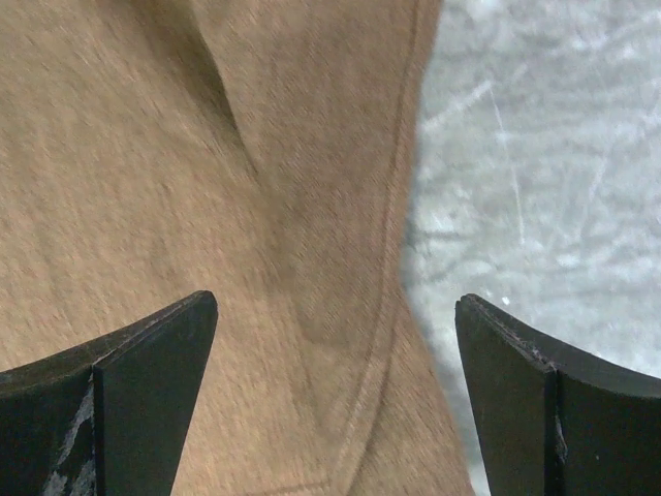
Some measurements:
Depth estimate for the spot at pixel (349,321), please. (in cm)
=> Approx. 16.9cm.
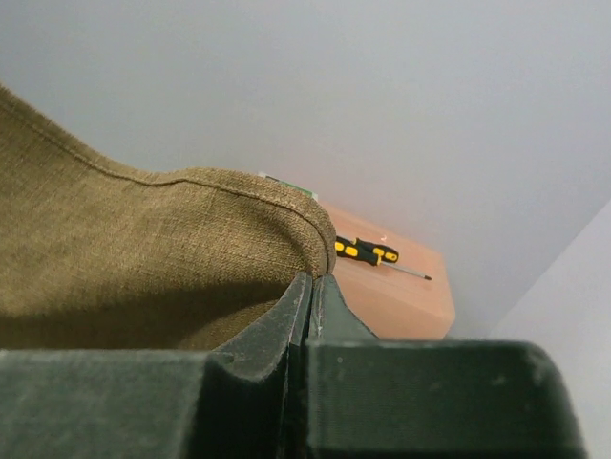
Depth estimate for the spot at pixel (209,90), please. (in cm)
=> Approx. 72.4cm.
